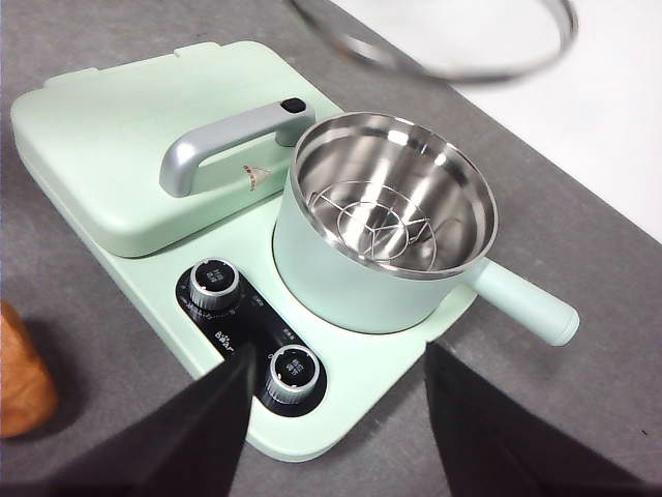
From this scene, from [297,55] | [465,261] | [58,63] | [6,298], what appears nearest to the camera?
[465,261]

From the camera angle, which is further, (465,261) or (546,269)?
(546,269)

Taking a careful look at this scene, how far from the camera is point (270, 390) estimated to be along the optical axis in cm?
30.0

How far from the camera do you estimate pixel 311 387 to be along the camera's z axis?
0.30 m

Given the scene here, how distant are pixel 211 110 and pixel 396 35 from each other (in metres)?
0.47

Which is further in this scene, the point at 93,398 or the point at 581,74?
the point at 581,74

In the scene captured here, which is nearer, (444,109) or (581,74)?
(581,74)

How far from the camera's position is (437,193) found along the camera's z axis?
37.1 centimetres

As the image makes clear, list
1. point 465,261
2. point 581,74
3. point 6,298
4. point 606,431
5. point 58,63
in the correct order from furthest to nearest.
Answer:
point 581,74 → point 58,63 → point 606,431 → point 6,298 → point 465,261

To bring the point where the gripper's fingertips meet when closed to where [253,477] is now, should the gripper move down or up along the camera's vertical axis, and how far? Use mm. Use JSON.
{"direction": "down", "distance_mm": 130}

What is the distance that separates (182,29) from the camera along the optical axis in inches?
24.65

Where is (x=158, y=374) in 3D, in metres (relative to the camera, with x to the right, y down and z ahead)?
(-0.134, 0.095, 0.348)

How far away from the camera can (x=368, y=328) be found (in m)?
0.35

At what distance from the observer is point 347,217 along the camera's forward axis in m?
0.38

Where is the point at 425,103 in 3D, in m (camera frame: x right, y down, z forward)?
(0.126, -0.209, 0.680)

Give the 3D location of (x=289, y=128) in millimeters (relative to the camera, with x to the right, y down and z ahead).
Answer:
(-40, -95, 376)

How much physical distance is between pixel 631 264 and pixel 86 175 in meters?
0.60

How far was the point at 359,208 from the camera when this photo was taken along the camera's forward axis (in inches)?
15.17

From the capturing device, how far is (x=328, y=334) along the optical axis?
34.3 centimetres

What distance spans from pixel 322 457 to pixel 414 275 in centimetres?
15.8

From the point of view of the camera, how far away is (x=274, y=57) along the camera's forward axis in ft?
1.59

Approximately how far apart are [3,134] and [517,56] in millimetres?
623

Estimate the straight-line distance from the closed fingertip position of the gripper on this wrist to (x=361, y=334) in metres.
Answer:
0.23

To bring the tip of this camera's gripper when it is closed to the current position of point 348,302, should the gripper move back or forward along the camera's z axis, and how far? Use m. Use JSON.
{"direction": "forward", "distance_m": 0.200}

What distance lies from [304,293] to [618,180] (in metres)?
0.51

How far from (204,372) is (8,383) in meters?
0.11

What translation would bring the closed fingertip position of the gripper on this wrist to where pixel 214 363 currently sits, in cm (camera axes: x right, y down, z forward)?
(-8.3, 4.7, 18.4)
